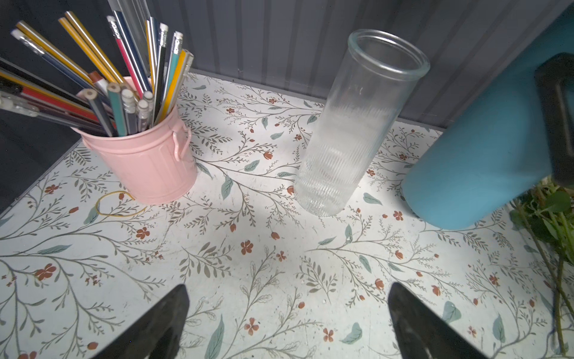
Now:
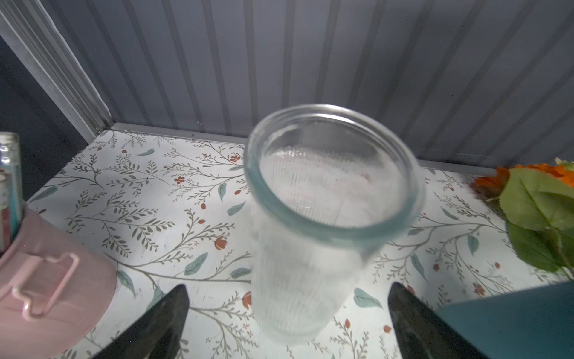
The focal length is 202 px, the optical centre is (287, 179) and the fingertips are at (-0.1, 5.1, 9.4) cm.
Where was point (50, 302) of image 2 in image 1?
[182, 154]
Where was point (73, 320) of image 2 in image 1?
[181, 179]
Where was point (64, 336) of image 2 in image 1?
[175, 188]
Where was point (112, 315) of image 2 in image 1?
[199, 187]
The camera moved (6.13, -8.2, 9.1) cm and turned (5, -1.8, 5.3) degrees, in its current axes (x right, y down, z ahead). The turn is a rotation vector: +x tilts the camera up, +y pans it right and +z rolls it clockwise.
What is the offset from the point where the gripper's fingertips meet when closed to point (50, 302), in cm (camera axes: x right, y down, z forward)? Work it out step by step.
Same point in image 1: (182, 154)
Lens distortion: small
Without the rotation = (182, 154) rotated by (-5, 1.8, -5.3) degrees = (189, 181)
Shift in x = 189 − 50 = 139 px
Pixels from centre = 189 − 287 = -98 px
Depth = (focal length × move right − pixels from centre × move ahead) / shift = (202 × 6.13 − (-98) × 9.1) / 139 = (1238.26 − (-891.8)) / 139 = 2130.06 / 139 = 15.3 cm
Right of the camera ≈ -18.0 cm
Down from the camera ≈ 8.7 cm
From the fingertips = (right, down, depth) − fingertips = (-18.0, 8.7, 15.3) − (-0.1, 5.1, 9.4) = (-17.9, 3.6, 5.9) cm
If I closed now, would that point be between the fingertips? no
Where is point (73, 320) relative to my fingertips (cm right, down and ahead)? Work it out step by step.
Same point in image 1: (181, 179)
Lens distortion: small
Without the rotation = (181, 179) rotated by (-5, 1.8, -5.3) degrees = (190, 206)
Shift in x = 190 − 73 = 117 px
Pixels from centre = 190 − 287 = -97 px
Depth = (focal length × move right − pixels from centre × move ahead) / shift = (202 × 6.13 − (-97) × 9.1) / 117 = (1238.26 − (-882.7)) / 117 = 2120.96 / 117 = 18.1 cm
Right of the camera ≈ -19.3 cm
Down from the camera ≈ 11.9 cm
From the fingertips = (right, down, depth) − fingertips = (-19.3, 11.9, 18.1) − (-0.1, 5.1, 9.4) = (-19.2, 6.8, 8.7) cm
If I closed now, would that point be between the fingertips? no
